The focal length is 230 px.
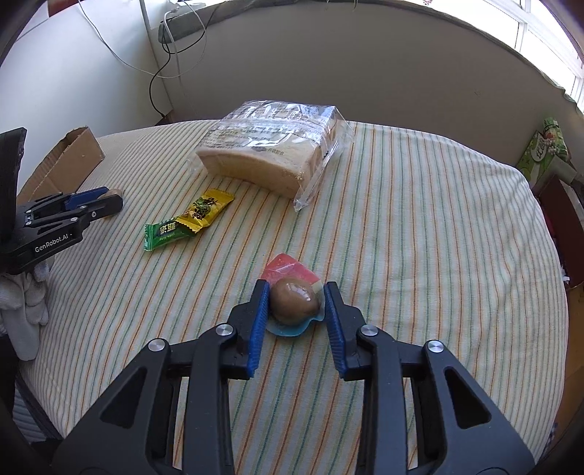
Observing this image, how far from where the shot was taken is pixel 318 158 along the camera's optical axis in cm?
14.5

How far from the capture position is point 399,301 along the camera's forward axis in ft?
0.383

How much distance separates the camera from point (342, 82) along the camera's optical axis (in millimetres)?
445

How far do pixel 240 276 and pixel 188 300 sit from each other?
0.128ft

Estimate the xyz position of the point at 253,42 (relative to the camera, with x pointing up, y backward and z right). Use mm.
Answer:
(450, -392, -94)

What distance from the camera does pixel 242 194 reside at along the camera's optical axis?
0.573 ft

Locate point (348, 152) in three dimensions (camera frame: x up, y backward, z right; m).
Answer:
(0.070, -0.191, 0.050)

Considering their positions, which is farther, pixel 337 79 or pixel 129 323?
pixel 337 79

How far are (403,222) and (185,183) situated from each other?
18.8 cm

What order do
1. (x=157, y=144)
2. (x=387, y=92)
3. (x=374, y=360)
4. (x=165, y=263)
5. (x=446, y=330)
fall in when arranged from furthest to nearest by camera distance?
(x=387, y=92), (x=157, y=144), (x=165, y=263), (x=446, y=330), (x=374, y=360)

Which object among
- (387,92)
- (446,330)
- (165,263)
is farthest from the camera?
(387,92)

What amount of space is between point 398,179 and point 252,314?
6.08 inches

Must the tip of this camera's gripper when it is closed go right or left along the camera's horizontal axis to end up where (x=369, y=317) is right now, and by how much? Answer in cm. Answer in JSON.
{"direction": "right", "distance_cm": 4.2}

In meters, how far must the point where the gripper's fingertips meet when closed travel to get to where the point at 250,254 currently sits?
0.038

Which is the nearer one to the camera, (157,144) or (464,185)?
(464,185)

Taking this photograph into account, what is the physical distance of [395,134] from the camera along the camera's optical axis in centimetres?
20.4

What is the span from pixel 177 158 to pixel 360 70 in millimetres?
451

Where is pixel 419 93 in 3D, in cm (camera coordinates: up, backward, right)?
(33.3, -40.9, 30.7)

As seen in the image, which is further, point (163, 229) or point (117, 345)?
point (163, 229)

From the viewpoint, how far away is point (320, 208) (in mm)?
160

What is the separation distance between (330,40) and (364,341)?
21.69 inches

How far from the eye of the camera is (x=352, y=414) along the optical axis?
0.274 ft

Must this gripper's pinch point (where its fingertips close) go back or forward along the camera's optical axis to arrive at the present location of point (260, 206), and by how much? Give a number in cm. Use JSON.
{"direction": "forward", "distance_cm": 3.6}

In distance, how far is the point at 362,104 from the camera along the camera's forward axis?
48.0cm

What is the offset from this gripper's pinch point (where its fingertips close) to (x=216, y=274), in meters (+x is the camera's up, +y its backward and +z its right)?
(0.008, -0.009, -0.050)

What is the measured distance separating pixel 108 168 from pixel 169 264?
0.724 ft

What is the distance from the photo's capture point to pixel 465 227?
139 mm
